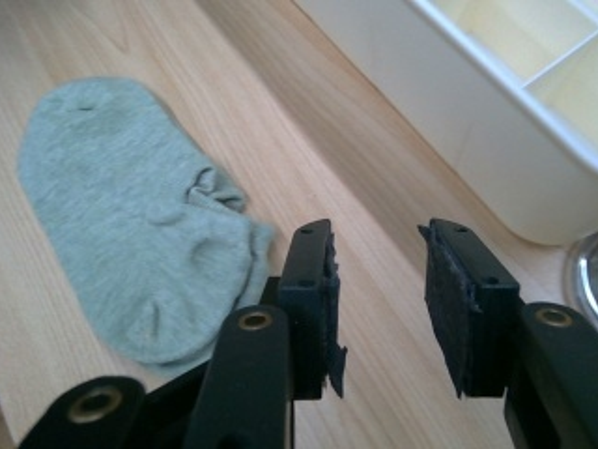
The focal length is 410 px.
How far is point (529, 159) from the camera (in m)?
0.127
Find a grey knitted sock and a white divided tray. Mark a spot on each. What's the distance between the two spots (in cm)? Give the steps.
Grey knitted sock: pixel (159, 246), depth ≈ 18.2 cm
White divided tray: pixel (570, 98), depth ≈ 18.2 cm
Offset across the image ≈ 19.6 cm
Depth offset = 18.2 - 18.2 = 0.0 cm
Straight-line distance = √(offset across the image² + depth offset²) = √(19.6² + 0.0²) = 19.6 cm
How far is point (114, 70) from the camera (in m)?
0.222
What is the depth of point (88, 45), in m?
0.228
